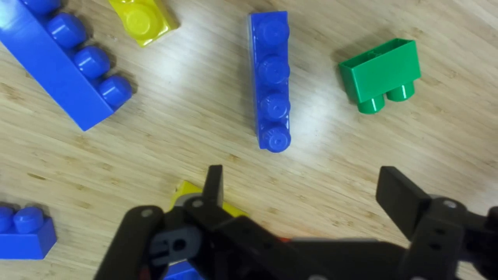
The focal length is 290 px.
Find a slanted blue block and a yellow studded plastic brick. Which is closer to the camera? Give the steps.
Slanted blue block: at (40, 38), depth ≈ 24.3 cm
Yellow studded plastic brick: at (149, 22), depth ≈ 22.1 cm
Depths: 22.1 < 24.3
Closer: yellow studded plastic brick
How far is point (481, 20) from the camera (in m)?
0.289
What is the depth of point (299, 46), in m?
0.288
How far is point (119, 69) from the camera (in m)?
0.285
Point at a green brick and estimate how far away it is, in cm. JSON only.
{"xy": [381, 72], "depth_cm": 27.0}
